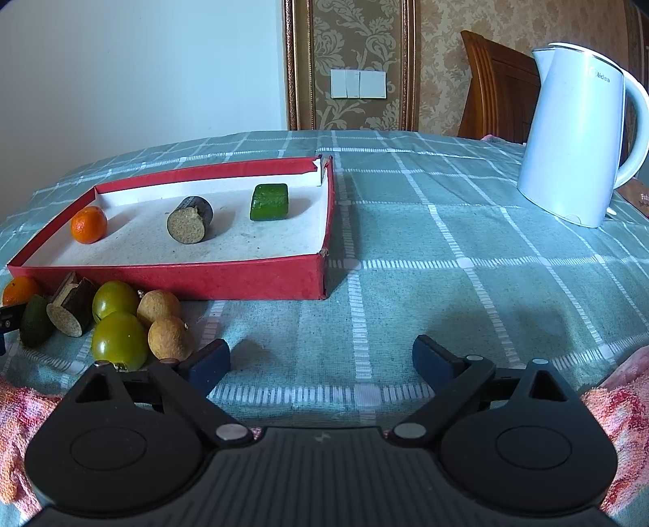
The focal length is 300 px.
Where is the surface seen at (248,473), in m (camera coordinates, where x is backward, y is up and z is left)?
(-0.044, -0.036, 0.013)

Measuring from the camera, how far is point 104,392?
7.1 centimetres

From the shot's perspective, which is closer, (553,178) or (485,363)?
(485,363)

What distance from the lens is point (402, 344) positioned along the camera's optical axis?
16.1 cm

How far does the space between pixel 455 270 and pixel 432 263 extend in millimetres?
19

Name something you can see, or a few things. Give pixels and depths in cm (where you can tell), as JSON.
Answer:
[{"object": "white electric kettle", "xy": [576, 134]}, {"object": "light switch plate", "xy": [354, 83], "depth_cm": 75.7}, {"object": "pink towel", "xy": [621, 410]}]

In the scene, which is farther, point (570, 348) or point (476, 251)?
point (476, 251)

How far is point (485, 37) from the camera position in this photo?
75.9 cm

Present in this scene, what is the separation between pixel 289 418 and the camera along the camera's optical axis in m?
0.13

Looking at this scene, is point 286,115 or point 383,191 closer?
point 383,191

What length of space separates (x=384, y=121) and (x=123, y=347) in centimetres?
92.6

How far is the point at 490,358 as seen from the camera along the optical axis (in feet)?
0.49

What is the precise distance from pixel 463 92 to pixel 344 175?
2.942 ft

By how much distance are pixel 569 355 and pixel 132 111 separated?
1061mm

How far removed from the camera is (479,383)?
0.07 meters

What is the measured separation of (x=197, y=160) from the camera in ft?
1.51

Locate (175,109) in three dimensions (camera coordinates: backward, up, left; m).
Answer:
(-0.738, 0.484, 0.433)

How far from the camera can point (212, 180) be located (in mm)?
323
